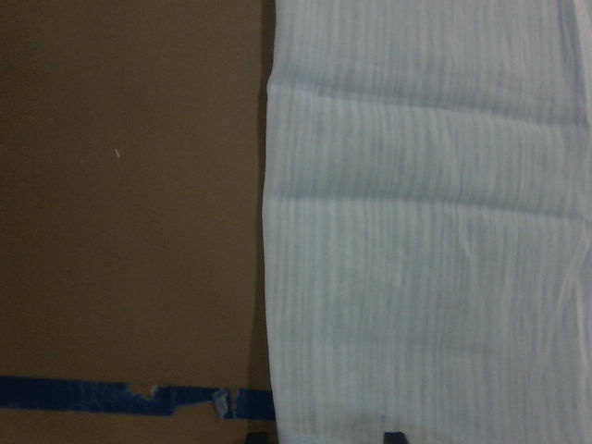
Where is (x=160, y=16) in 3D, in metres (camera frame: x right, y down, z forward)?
(-0.051, -0.078, 0.160)

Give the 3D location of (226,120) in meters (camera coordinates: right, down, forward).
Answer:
(-0.026, -0.039, 0.161)

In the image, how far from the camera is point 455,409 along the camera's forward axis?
0.167 metres

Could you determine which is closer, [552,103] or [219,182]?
[219,182]

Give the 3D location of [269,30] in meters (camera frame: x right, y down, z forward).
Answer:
(-0.011, -0.076, 0.169)

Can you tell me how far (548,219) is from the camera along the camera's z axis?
186mm

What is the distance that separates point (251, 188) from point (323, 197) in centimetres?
2.8

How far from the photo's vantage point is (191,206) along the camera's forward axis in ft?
0.510

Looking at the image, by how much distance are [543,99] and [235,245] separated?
0.151 meters

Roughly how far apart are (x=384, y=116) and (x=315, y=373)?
10.4 cm

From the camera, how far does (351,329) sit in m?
0.162

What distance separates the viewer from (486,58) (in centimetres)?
18.7

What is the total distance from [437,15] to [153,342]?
0.174 meters

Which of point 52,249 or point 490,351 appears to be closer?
point 52,249

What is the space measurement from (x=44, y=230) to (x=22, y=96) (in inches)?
1.86

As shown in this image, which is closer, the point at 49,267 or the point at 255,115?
the point at 49,267

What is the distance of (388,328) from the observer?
0.165m

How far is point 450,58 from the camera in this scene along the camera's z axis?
0.602 ft

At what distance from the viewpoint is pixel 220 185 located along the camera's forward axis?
0.158m

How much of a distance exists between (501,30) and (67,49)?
0.585ft

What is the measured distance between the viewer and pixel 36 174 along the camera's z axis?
146 millimetres
